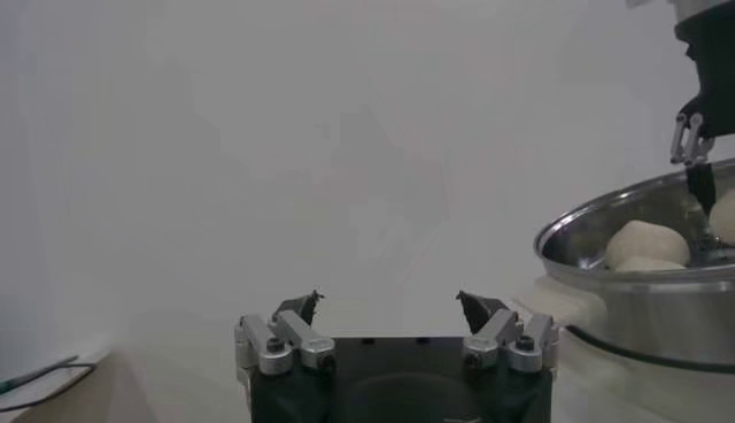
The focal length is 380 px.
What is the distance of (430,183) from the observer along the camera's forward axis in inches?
25.48

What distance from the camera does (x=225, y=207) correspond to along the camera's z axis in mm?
610

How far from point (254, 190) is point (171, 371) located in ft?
1.100

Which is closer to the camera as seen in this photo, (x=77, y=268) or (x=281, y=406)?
(x=281, y=406)

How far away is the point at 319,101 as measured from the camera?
61.2cm

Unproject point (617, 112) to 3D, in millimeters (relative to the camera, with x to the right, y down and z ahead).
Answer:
(439, -178, 662)

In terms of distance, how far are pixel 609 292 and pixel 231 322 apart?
1.812 feet

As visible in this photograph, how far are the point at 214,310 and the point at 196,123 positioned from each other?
0.305 metres

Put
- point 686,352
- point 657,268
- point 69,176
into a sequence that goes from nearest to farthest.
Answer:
point 686,352 < point 657,268 < point 69,176

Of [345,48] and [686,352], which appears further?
[345,48]

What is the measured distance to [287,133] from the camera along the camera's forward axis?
0.611 metres

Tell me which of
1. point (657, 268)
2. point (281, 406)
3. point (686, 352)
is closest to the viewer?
point (281, 406)

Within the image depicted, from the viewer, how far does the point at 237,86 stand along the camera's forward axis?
0.593 metres

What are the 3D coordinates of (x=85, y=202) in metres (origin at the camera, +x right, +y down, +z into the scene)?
(-0.439, -0.016, 0.578)

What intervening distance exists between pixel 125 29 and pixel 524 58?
63.2cm

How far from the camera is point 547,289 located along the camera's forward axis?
0.348 meters

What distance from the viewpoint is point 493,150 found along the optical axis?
65.1 centimetres

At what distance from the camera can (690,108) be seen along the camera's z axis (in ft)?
1.189

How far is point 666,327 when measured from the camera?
265 millimetres

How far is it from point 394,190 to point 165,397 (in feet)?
1.705

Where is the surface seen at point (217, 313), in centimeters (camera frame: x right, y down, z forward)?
(-25.3, 16.6, 62.7)

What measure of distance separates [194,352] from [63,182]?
33.4cm

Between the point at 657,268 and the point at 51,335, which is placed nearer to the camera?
the point at 657,268
